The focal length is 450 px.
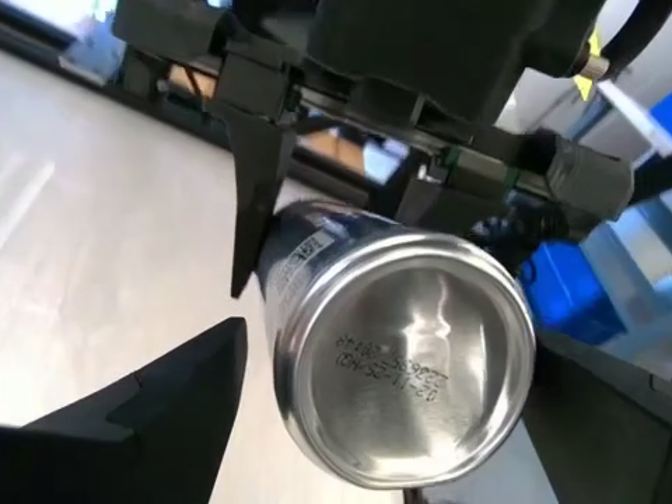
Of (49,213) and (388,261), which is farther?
(49,213)

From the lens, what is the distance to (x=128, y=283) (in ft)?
1.306

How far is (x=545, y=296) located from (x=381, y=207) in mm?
2160

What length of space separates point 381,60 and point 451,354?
0.075m

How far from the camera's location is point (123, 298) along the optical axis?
0.387 meters

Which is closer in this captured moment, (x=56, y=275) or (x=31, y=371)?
(x=31, y=371)

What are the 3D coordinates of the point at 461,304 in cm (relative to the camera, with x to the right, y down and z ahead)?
(2.3, 1.0, 8.5)

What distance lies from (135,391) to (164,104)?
22.04 inches

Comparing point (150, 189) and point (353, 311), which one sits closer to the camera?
point (353, 311)

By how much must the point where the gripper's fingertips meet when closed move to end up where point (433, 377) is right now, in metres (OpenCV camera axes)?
(0.011, 0.004, -0.021)

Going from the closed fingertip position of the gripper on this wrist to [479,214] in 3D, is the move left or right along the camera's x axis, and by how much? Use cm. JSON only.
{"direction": "right", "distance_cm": 4.9}

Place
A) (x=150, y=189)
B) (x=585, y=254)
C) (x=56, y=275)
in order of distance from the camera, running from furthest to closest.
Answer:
(x=585, y=254)
(x=150, y=189)
(x=56, y=275)

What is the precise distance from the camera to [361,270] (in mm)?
79

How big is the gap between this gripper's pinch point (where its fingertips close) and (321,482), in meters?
0.319

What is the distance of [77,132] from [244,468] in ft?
1.258

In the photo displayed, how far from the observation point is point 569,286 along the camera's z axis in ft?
7.893

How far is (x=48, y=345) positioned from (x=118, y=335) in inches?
1.96

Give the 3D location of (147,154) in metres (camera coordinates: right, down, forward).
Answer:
(-0.215, -0.111, 0.512)

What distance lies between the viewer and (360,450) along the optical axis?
0.086 meters

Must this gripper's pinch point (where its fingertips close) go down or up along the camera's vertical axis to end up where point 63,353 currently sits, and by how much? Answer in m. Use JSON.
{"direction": "down", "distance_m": 0.056}

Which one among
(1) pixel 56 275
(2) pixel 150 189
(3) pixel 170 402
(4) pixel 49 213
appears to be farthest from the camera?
(2) pixel 150 189

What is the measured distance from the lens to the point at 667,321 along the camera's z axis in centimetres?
193.6

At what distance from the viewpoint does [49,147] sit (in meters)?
0.446

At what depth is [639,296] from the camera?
221.4 centimetres

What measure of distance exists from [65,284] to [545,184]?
0.364 m

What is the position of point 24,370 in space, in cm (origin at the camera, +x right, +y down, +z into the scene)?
(-22.0, 8.4, 31.3)

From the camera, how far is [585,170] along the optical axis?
0.545ft
